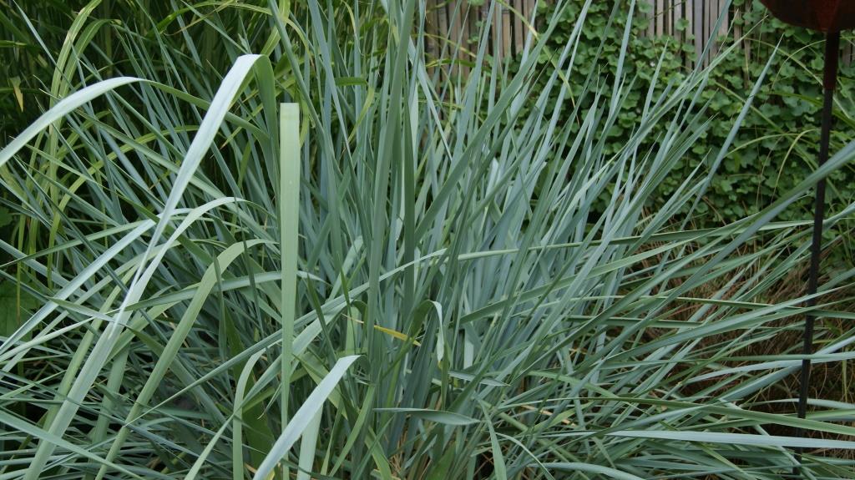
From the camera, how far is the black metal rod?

6.1 feet, roughly.

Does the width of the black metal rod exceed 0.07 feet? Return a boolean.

false

